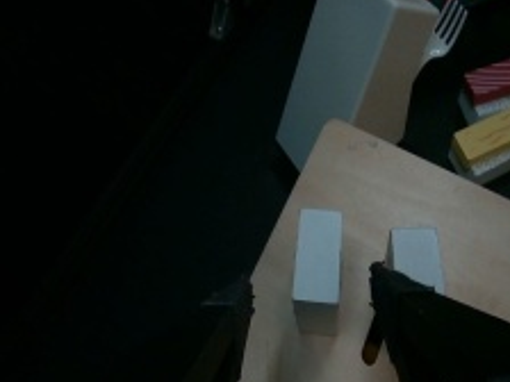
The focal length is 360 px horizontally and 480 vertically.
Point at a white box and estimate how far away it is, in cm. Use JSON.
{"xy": [354, 62], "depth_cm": 25.5}
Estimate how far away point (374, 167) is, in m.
0.210
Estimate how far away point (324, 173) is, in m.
0.212
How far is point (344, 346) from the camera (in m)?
0.175
